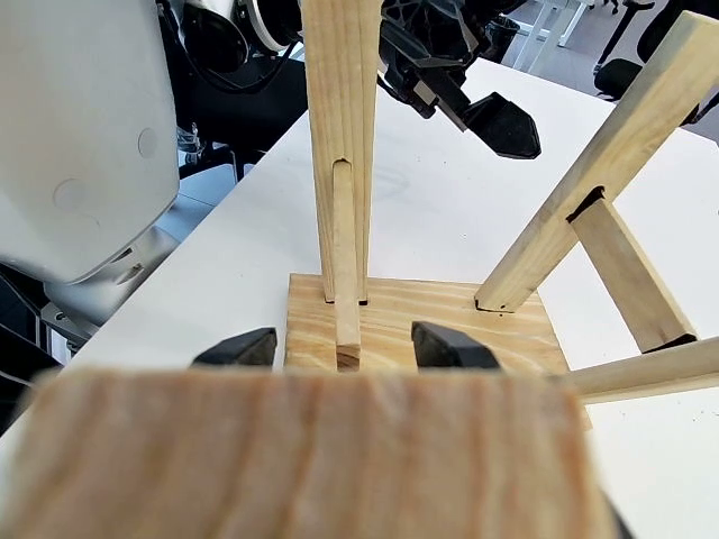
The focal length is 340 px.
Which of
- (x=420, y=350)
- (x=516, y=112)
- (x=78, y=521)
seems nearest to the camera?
(x=78, y=521)

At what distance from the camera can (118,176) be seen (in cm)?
22.1

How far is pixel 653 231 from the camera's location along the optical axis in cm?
40.4

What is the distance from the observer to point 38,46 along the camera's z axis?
154mm

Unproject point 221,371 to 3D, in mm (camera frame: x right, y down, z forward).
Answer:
(-25, 14, 65)

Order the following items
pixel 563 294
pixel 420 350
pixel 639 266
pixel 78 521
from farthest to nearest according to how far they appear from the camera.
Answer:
pixel 563 294 → pixel 639 266 → pixel 420 350 → pixel 78 521

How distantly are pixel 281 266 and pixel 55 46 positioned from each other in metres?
0.195

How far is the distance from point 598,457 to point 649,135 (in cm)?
22.2

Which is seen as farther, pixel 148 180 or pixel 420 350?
pixel 148 180

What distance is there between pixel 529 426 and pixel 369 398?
0.091 ft

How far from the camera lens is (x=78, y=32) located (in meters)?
0.167

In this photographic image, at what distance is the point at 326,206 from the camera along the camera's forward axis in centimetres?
16.9

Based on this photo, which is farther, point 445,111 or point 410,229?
point 410,229

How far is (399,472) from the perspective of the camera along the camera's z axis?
0.053 m

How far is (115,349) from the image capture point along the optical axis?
0.248 metres

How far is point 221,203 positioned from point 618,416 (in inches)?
15.88

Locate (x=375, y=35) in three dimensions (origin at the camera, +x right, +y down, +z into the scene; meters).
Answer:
(0.009, -0.100, 0.129)

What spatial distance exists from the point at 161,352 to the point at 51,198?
0.117 meters

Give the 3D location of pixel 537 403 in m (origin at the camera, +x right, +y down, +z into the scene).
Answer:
(0.033, 0.019, 0.062)

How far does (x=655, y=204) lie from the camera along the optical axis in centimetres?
43.4

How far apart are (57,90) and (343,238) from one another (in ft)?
0.565

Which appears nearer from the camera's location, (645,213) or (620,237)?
(620,237)

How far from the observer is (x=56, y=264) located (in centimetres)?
21.4
